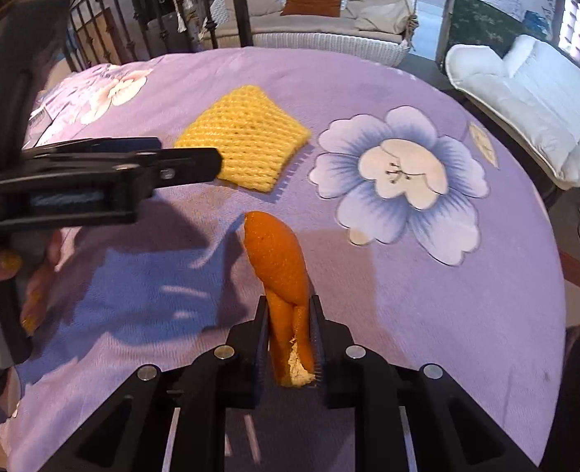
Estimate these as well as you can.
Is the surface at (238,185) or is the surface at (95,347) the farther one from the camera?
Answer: surface at (238,185)
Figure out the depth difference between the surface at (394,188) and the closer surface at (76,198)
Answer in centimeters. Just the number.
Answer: 9.3
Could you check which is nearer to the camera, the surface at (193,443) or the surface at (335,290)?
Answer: surface at (193,443)
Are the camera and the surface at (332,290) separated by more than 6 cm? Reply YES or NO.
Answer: YES
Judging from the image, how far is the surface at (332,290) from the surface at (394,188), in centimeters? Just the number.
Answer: 8.3
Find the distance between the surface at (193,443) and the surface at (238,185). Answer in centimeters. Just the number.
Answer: 16.5
